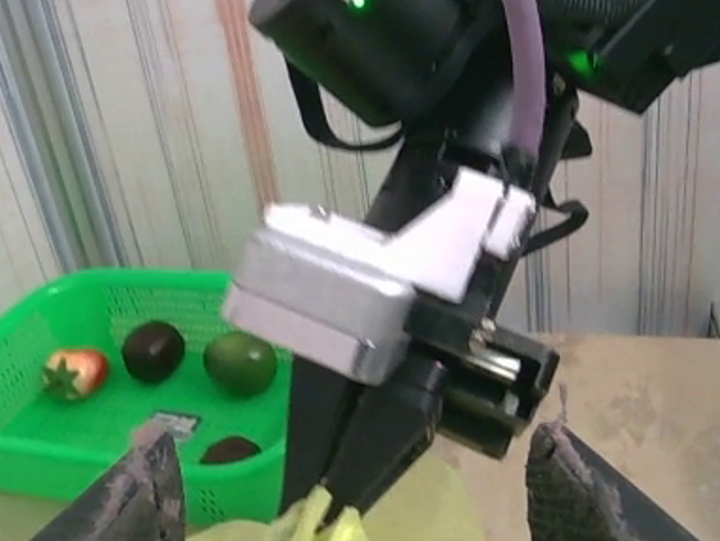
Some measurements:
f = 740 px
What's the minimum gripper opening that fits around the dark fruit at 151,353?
About 6 centimeters, judging by the image.
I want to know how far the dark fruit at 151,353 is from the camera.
I'd say 73 centimeters.
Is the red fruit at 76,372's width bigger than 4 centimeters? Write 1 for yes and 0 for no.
1
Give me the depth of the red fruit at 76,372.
I'd say 73 centimeters.
